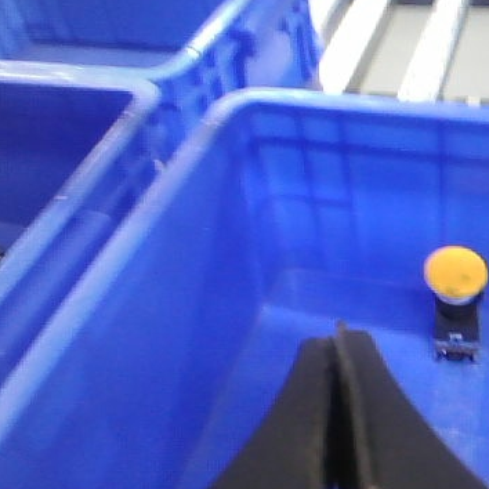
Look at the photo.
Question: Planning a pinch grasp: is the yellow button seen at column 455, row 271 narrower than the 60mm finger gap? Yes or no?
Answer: Yes.

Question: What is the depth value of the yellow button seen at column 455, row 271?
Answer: 395mm.

